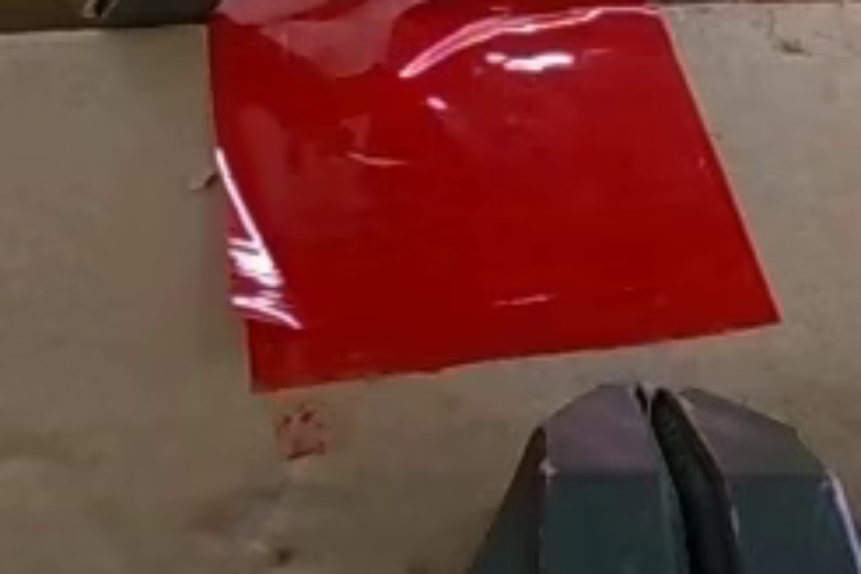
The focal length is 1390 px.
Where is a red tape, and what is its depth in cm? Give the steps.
Location: (470, 169)
Opposite edges: (229, 194), (705, 134)
Size in the image = sqrt((705 - 229)^2 + (194 - 134)^2) = 480 px
True size ≈ 4.3 cm
Depth = focal length * true size / size in the image = 1390 * 4.3 / 480 = 12.5 cm
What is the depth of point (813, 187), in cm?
12.5
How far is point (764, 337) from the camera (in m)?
0.113
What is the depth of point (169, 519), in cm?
9.7
